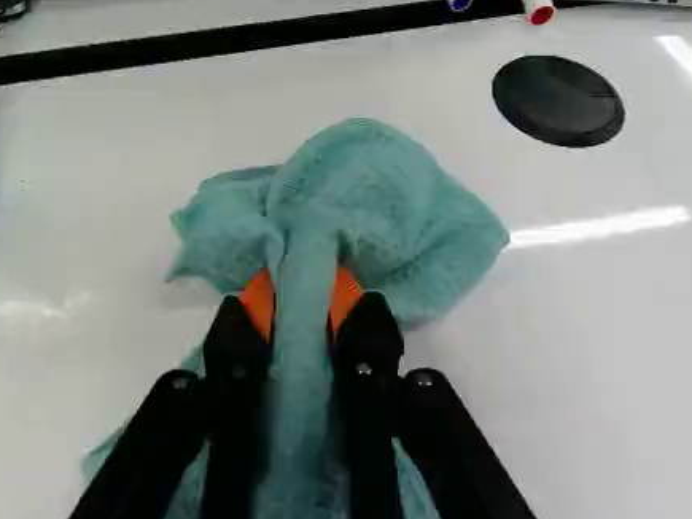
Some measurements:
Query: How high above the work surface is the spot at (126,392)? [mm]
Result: 0 mm
